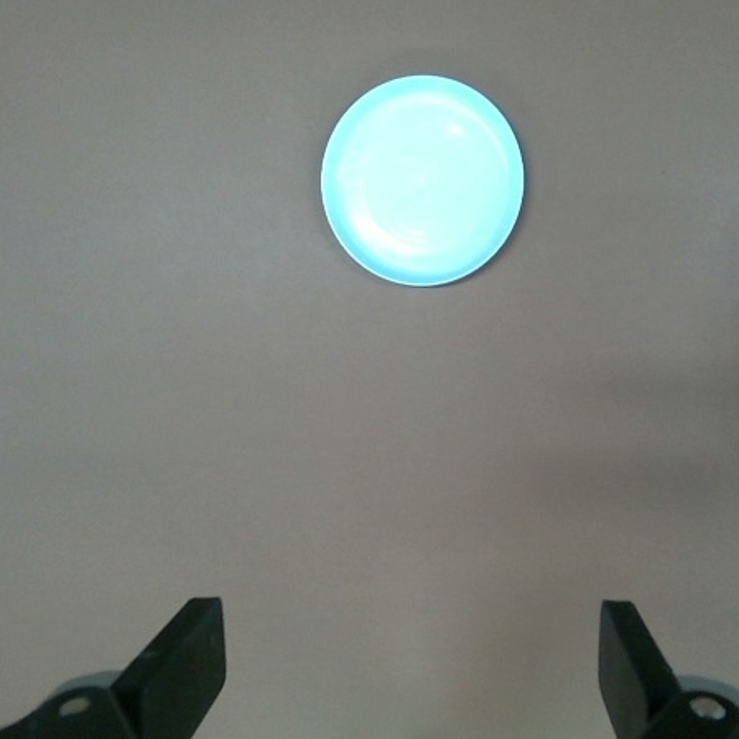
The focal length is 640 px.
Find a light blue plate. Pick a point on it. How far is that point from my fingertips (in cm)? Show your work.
Where the fingertips would meet: pixel (411, 636), depth ≈ 16.4 cm
Light blue plate: pixel (422, 167), depth ≈ 58.9 cm
Forward = object depth - fingertip depth = 58.9 - 16.4 = 42.5 cm
Right of the fingertips ≈ -1.7 cm
Down from the fingertips ≈ -27.3 cm
Straight-line distance = √(forward² + right² + down²) = √(42.5² + (-1.7)² + (-27.3)²) = 50.5 cm
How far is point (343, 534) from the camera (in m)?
0.657
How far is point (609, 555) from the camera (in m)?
0.644
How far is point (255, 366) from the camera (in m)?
0.634
